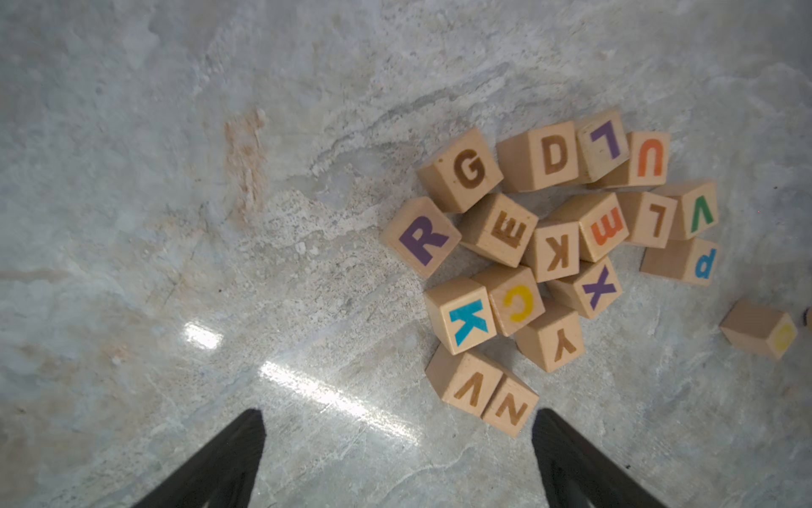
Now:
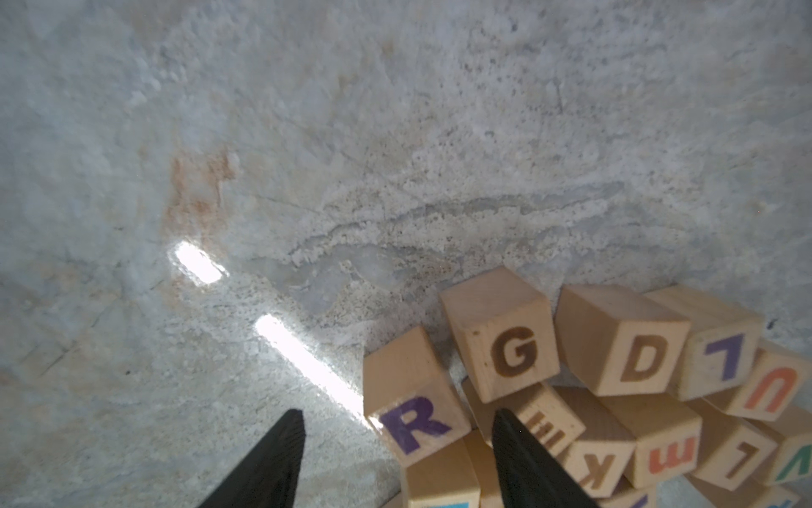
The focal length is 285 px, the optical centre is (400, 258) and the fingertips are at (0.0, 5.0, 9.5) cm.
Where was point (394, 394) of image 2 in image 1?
[405, 223]
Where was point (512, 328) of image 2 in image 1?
[462, 151]
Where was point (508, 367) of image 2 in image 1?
[469, 181]
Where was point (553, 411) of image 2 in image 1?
[511, 208]
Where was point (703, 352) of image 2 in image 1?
[591, 140]
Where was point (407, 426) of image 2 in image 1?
[419, 242]
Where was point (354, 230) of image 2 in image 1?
[347, 141]
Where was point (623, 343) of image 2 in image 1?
[536, 146]
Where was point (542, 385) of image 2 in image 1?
[497, 192]
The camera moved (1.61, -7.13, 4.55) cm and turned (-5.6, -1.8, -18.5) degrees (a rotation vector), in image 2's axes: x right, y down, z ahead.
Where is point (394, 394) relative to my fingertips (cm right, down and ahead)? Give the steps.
Match in image 1: (405, 223)
Lens distortion: small
Without the rotation = (405, 223) rotated by (5.6, 1.8, 18.5) degrees = (430, 200)
Shift in y = 200 − 394 = -194 px
Pixels from centre = 200 − 258 = -58 px
Depth = (focal length × move down − pixels from centre × move ahead) ÷ shift = (285 × (-7.13) − (-58) × 4.55) ÷ (-194) = (-2032.05 − (-263.9)) ÷ (-194) = -1768.15 ÷ (-194) = 9.1 cm
Right of the camera ≈ -0.2 cm
Down from the camera ≈ 4.1 cm
Offset = (right, down, depth) − fingertips = (-0.2, 4.1, 9.1) − (0.0, 5.0, 9.5) = (-0.2, -0.9, -0.4) cm
Would the fingertips close on that exact spot? maybe
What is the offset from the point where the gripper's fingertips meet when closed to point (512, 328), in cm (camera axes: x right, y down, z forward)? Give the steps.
Match in image 1: (462, 151)
Lens distortion: small
Without the rotation = (462, 151) rotated by (5.6, 1.8, 18.5) degrees = (511, 146)
Shift in y = 146 − 328 = -182 px
Pixels from centre = 146 − 258 = -112 px
Depth = (focal length × move down − pixels from centre × move ahead) ÷ shift = (285 × (-7.13) − (-112) × 4.55) ÷ (-182) = (-2032.05 − (-509.6)) ÷ (-182) = -1522.45 ÷ (-182) = 8.4 cm
Right of the camera ≈ 3.3 cm
Down from the camera ≈ 1.9 cm
Offset = (right, down, depth) − fingertips = (3.3, 1.9, 8.4) − (0.0, 5.0, 9.5) = (3.3, -3.1, -1.1) cm
Would the fingertips close on that exact spot? no
